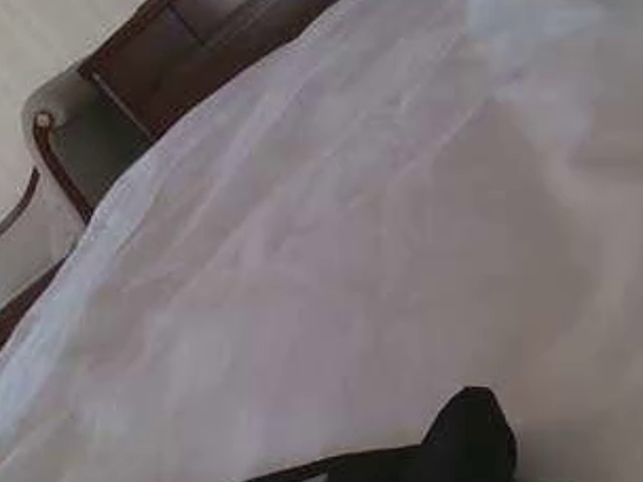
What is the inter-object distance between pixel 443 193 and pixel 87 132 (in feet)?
9.11

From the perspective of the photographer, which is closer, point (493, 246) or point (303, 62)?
point (493, 246)

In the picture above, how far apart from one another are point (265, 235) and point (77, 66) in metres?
2.68

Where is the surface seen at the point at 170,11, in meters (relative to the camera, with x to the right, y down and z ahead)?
(-0.494, -0.752, 2.852)

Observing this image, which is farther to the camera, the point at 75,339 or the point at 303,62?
the point at 303,62

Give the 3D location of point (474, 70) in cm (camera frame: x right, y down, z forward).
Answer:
(8.7, -9.5, 47.1)

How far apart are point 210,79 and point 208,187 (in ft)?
7.33

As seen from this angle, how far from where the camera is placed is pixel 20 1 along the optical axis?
336.6 cm

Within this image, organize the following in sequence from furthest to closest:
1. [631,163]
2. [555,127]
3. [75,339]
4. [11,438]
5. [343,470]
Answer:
[75,339] → [11,438] → [555,127] → [631,163] → [343,470]

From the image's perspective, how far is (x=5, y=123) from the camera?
11.771 ft

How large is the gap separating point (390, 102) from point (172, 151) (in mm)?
700

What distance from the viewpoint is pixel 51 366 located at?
60.7cm

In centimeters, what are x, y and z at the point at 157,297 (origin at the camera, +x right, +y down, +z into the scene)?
(-11.4, 4.0, 58.8)

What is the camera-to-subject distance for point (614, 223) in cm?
26.9

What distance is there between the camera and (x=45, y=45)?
11.261 feet

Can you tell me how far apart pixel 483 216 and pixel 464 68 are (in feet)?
0.60

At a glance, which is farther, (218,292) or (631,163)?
(218,292)

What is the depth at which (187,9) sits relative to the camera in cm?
284.3

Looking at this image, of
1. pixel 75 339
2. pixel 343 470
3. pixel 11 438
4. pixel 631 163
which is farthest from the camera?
pixel 75 339

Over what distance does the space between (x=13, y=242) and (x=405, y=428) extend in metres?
3.68

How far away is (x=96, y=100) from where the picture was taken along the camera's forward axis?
9.923 feet

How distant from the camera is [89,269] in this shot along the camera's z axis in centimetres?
82.3

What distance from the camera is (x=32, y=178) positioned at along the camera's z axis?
12.018 ft
